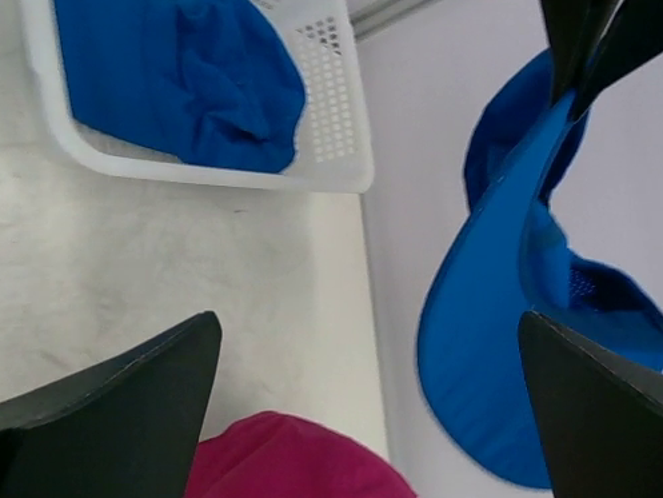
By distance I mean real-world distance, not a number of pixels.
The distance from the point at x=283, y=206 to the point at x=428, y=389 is 43 cm.
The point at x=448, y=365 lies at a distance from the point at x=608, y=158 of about 47 cm.
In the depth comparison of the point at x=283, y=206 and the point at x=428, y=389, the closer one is the point at x=428, y=389.
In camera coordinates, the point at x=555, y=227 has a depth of 28 cm.
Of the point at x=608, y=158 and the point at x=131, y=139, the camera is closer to the point at x=131, y=139.
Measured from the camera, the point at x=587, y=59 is 19 cm away.
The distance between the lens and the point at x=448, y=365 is 21 cm.
